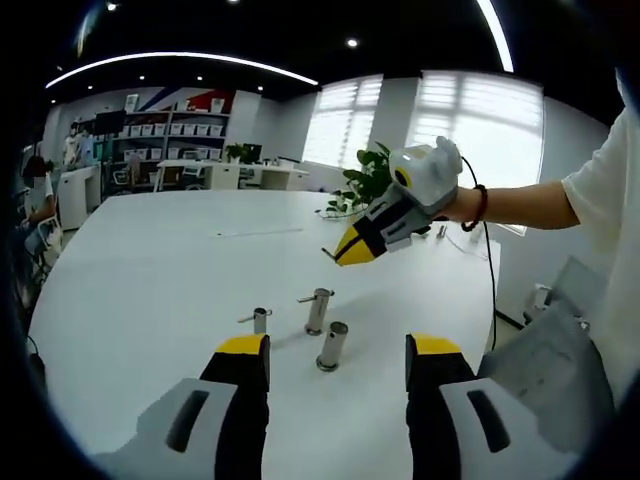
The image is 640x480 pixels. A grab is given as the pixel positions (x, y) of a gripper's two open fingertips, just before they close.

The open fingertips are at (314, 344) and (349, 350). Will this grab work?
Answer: Yes

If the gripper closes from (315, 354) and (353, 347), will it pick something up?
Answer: Yes

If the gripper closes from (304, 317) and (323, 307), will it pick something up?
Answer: No

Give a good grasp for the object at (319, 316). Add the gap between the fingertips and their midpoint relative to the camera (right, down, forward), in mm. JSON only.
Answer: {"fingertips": [[290, 327], [334, 300]], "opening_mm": 85, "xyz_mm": [-25, 87, 257]}

